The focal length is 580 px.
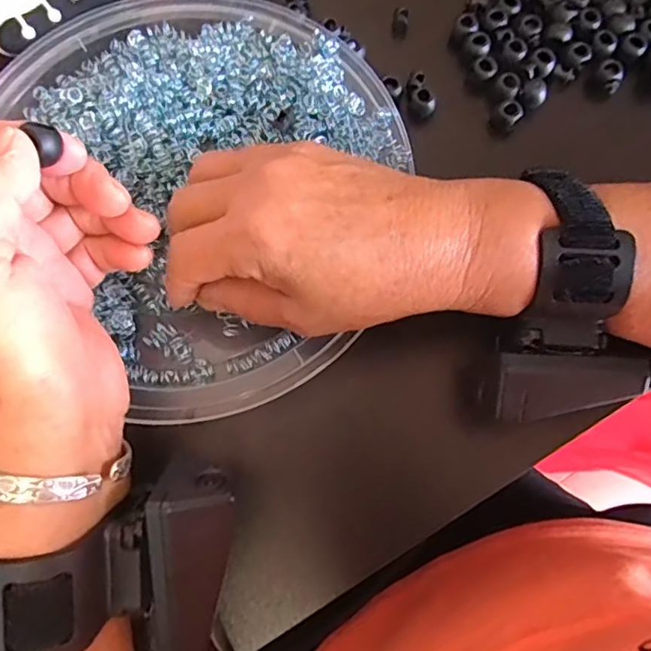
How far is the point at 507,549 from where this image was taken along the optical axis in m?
0.34

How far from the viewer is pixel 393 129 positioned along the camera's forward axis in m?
0.30

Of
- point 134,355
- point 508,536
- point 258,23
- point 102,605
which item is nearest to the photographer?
point 102,605

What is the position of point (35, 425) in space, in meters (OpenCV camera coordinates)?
(-0.088, 0.030, 0.174)

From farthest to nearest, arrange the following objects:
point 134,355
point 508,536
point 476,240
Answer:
1. point 508,536
2. point 134,355
3. point 476,240

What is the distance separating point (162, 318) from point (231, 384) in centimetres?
5.0

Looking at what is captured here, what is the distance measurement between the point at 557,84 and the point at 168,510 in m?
0.30

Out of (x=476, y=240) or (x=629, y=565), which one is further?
(x=629, y=565)

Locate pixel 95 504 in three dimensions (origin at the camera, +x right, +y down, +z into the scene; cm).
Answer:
(-7.9, 6.1, 19.8)

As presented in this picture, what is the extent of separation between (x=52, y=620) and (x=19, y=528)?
0.03 metres

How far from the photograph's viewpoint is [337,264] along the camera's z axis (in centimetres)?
21.7

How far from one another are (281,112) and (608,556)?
0.966ft

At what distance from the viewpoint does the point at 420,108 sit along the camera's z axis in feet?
1.03

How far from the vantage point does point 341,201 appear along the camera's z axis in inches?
8.76

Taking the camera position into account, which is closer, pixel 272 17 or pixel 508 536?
pixel 272 17

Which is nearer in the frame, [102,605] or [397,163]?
[102,605]

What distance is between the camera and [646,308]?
235 mm

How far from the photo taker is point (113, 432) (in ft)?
0.68

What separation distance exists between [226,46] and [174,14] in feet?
0.14

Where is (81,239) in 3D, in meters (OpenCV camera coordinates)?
(-0.102, -0.036, 0.237)

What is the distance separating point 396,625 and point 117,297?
228mm

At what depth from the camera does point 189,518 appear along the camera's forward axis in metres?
0.20

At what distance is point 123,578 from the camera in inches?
7.93
